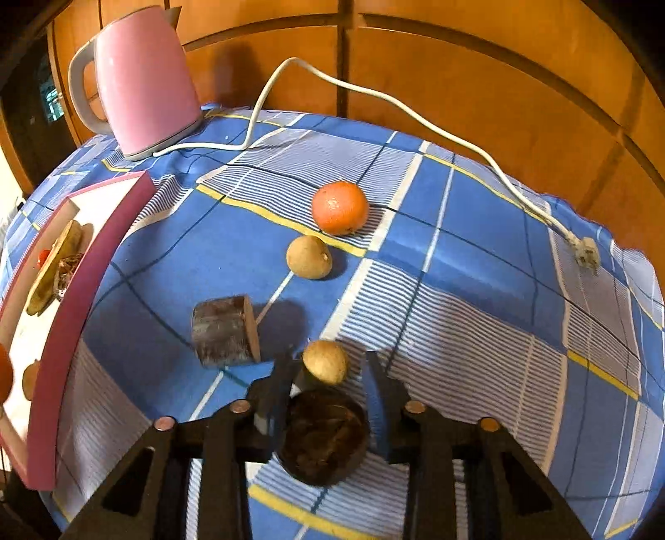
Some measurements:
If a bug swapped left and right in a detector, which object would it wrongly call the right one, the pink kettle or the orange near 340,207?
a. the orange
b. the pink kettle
b
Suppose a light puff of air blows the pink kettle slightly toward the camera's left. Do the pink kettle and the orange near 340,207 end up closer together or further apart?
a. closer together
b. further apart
b
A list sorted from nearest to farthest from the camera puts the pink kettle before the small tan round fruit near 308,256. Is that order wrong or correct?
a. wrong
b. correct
a
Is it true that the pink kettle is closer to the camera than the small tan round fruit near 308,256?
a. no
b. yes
a
